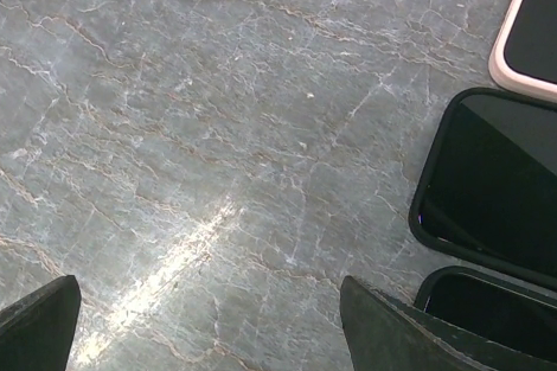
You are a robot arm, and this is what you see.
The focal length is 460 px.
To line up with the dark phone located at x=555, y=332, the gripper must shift right.
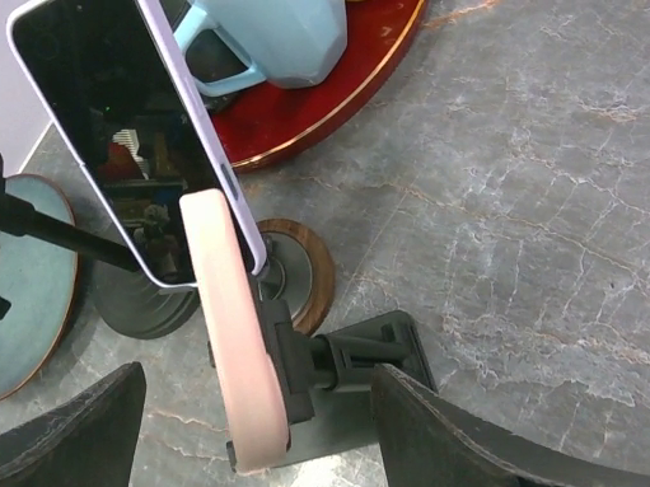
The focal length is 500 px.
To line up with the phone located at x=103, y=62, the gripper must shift left.
